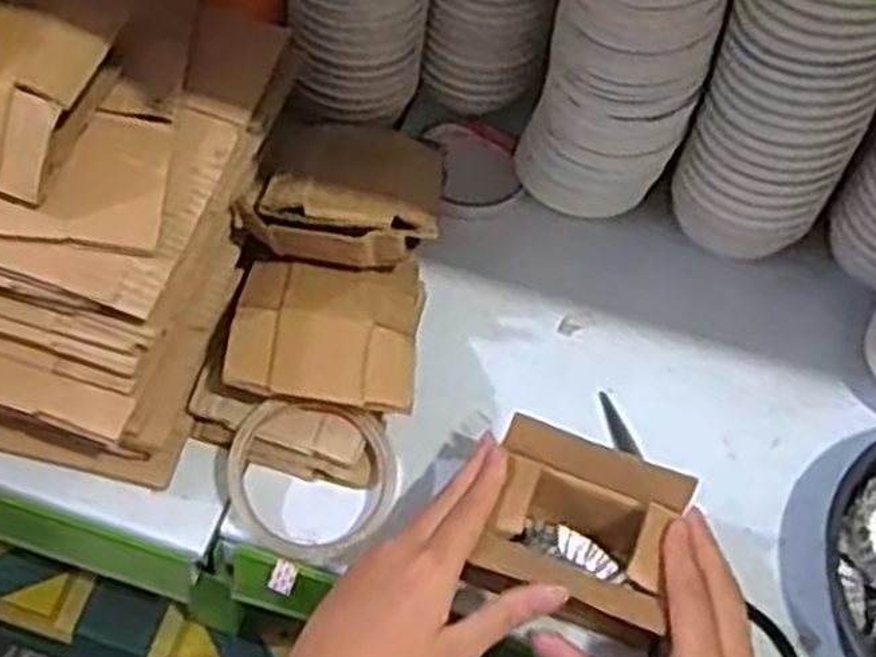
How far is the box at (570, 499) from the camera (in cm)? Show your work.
Edges: (470, 554), (666, 626)
Actual size ≈ 10.3 cm
Apparent size = √((666 − 470)² + (626 − 554)²) = 209 px
Focal length ≈ 1040 px
Distance = focal length × actual size / apparent size = 1040 × 10.3 / 209 = 51.3 cm
